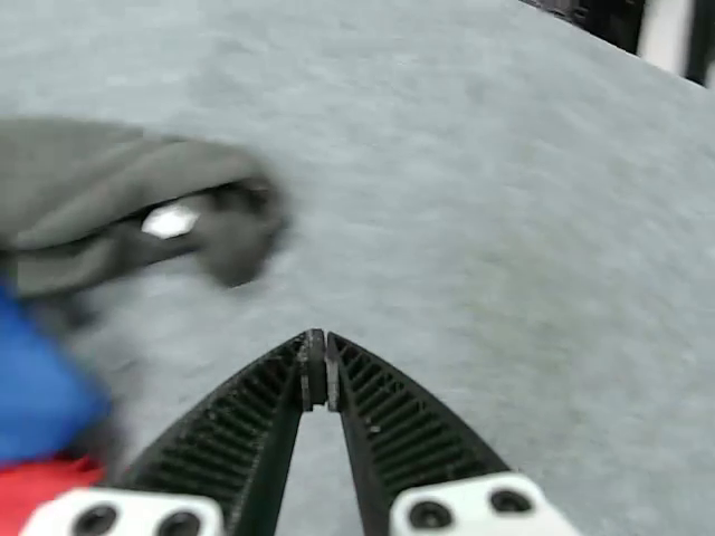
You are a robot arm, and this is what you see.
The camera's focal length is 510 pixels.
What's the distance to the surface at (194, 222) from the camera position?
It's 11 inches away.

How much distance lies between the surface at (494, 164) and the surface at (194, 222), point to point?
Somewhere around 7 inches.

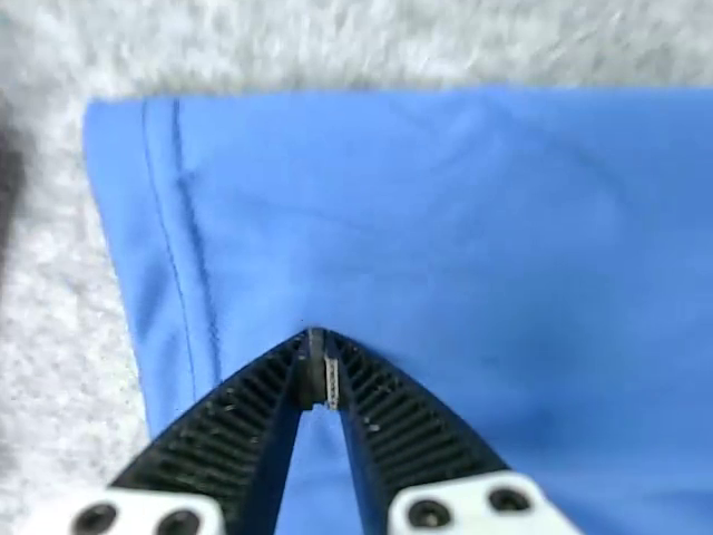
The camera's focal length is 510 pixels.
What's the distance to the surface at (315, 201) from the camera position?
It's 5 inches away.

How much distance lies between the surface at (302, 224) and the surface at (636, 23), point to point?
Somewhere around 3 inches.

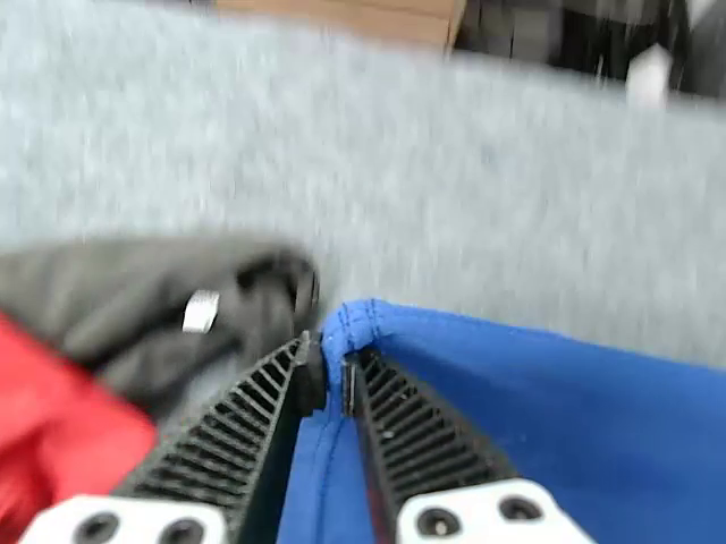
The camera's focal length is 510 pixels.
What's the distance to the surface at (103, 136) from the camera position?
It's 14 inches away.

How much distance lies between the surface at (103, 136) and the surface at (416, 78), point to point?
Somewhere around 9 inches.

